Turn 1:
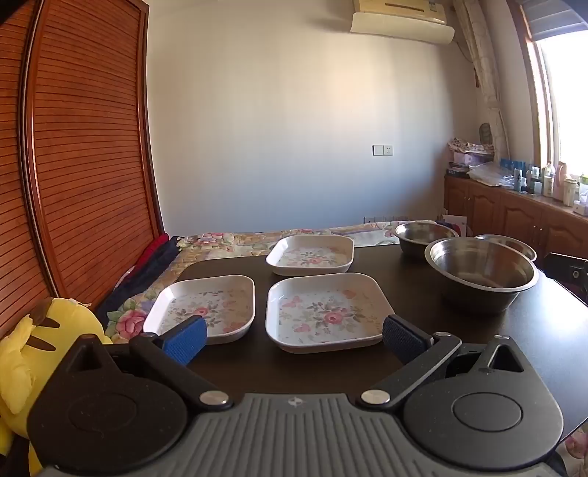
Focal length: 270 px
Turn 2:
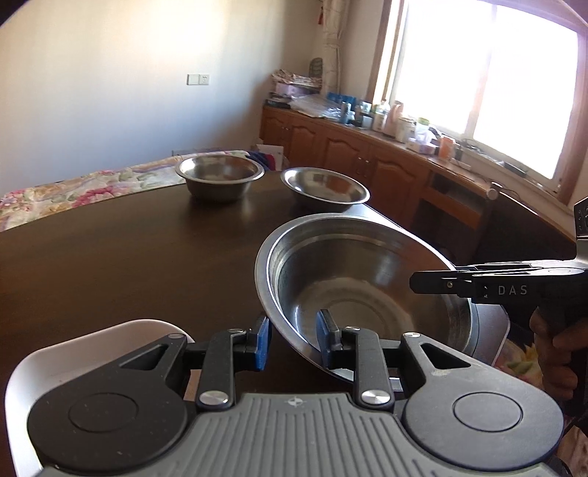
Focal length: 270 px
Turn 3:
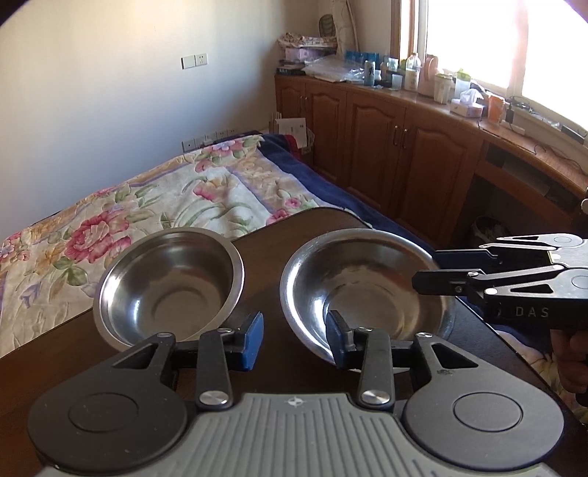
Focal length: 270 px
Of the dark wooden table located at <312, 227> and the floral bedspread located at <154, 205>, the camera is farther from the floral bedspread.
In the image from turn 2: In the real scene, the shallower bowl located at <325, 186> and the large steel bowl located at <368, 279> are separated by twenty-five centimetres, point to point.
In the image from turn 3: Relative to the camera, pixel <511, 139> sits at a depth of seventy-two centimetres.
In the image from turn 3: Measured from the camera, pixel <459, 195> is ninety-seven centimetres away.
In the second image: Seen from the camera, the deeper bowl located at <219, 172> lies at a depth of forty-one centimetres.
